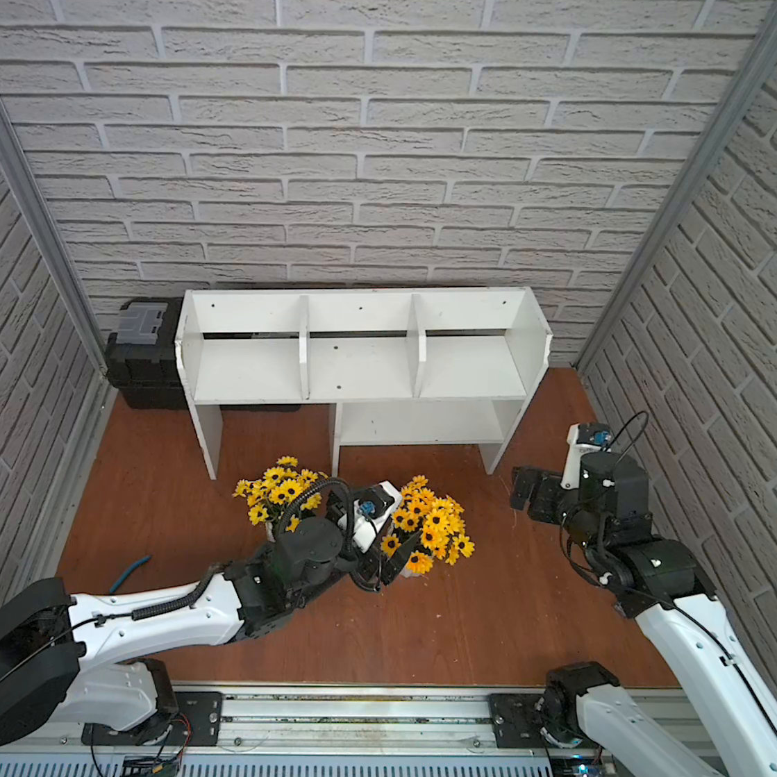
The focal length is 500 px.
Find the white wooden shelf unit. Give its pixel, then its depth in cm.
(398, 364), 89.4 cm
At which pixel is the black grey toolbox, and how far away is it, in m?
(141, 357), 1.026 m
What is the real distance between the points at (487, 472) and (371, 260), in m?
0.504
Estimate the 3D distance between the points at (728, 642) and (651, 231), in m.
0.814
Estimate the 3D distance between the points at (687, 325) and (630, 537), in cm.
58.1
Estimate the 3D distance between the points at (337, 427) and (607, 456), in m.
0.439
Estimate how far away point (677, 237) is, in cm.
95.7
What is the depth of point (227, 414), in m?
1.115
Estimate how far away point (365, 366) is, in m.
0.894
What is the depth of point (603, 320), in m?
1.145
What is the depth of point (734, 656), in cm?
45.3
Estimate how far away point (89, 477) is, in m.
1.033
